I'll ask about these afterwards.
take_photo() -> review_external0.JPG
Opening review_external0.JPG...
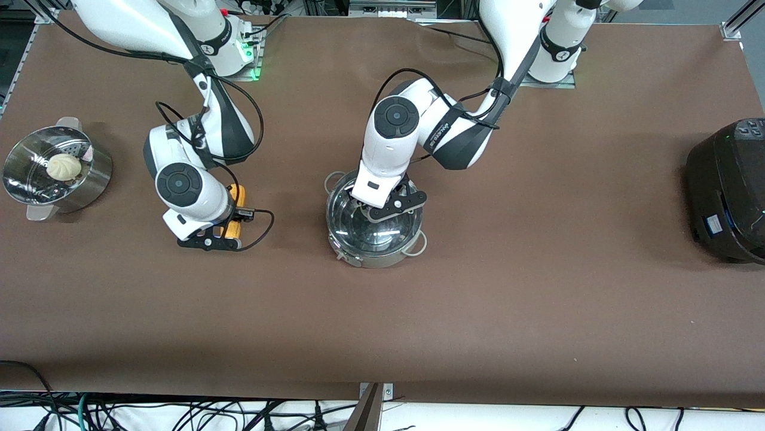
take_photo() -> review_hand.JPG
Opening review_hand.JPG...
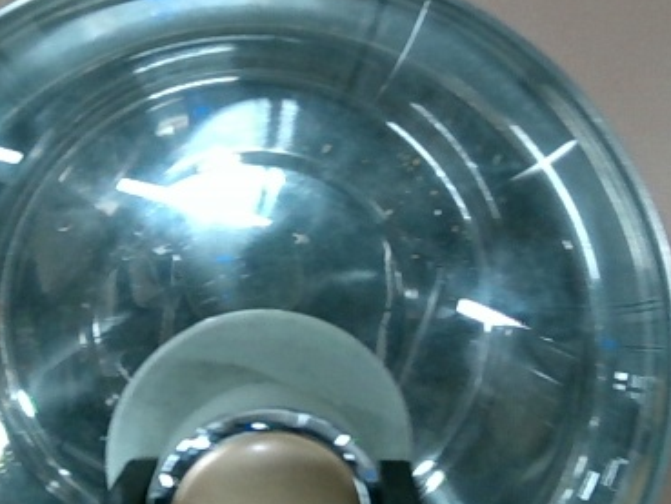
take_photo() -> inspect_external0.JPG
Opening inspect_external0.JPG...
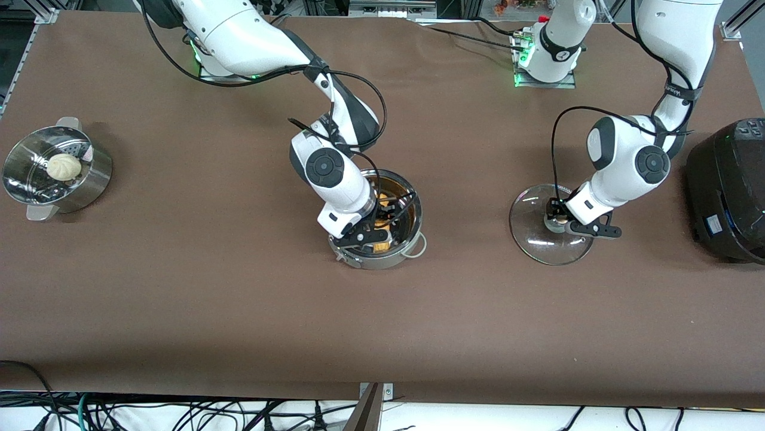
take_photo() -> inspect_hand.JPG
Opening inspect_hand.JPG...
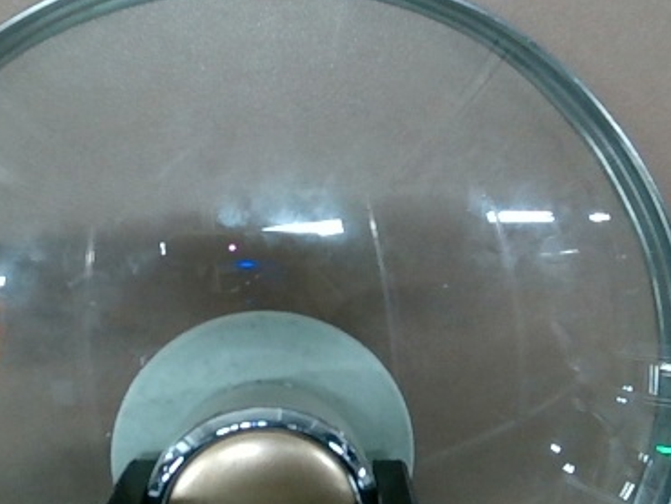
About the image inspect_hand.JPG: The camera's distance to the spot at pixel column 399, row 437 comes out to seventeen centimetres.
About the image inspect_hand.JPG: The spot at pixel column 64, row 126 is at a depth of eighteen centimetres.
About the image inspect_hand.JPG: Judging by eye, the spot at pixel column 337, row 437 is fourteen centimetres from the camera.
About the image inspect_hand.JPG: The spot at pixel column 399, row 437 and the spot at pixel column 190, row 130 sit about ten centimetres from each other.
